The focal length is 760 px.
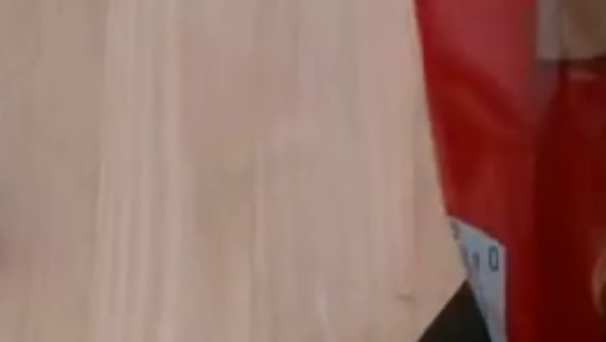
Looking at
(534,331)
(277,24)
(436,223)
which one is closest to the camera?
(534,331)

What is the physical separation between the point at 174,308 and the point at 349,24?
9.6cm

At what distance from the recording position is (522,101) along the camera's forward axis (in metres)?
0.060

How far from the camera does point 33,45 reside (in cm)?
25.0

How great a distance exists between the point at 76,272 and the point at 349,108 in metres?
0.092

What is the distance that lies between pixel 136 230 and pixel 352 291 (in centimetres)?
6.5

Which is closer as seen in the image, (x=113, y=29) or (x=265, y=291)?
(x=265, y=291)

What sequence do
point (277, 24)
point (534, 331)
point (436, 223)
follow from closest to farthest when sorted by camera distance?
point (534, 331) < point (436, 223) < point (277, 24)

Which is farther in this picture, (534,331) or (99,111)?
(99,111)

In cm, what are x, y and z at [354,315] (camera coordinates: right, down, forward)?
(1.5, 4.0, 21.5)

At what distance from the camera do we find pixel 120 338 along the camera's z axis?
0.230 m

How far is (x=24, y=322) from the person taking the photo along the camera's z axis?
0.777 feet

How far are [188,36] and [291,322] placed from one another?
0.091m

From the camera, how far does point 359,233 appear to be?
0.717 feet

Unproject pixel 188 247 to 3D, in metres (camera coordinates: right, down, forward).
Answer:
(-0.031, 0.022, 0.229)

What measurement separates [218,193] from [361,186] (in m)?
0.042

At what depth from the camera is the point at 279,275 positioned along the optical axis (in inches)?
8.74

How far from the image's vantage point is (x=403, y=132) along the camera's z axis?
0.220m

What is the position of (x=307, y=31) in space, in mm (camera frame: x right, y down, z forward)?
(2, -42, 232)

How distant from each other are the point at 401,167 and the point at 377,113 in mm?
17

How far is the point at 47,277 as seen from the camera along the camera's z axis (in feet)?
0.779

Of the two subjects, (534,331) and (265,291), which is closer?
(534,331)

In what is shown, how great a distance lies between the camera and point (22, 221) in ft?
0.794
